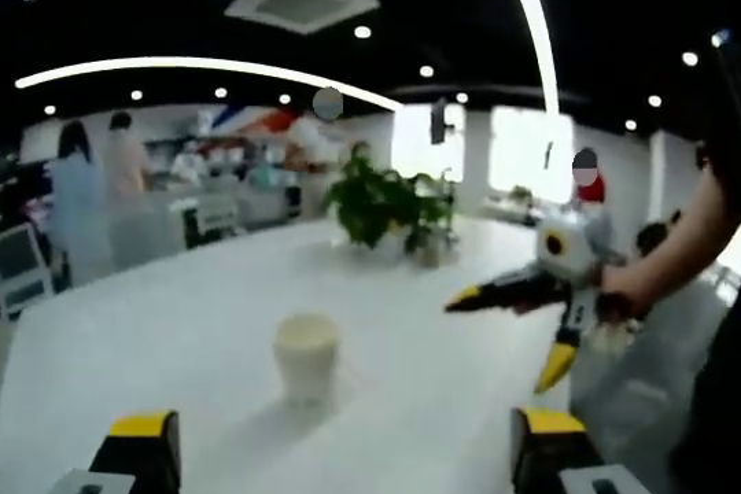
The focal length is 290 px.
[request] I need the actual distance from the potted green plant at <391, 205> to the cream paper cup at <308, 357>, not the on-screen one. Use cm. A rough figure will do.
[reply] It's about 58 cm.
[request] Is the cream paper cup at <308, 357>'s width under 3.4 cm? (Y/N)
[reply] N
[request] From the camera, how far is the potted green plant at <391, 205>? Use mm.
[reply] About 761 mm from the camera.
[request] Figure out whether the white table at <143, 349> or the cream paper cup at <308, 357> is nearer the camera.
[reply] Closer: the cream paper cup
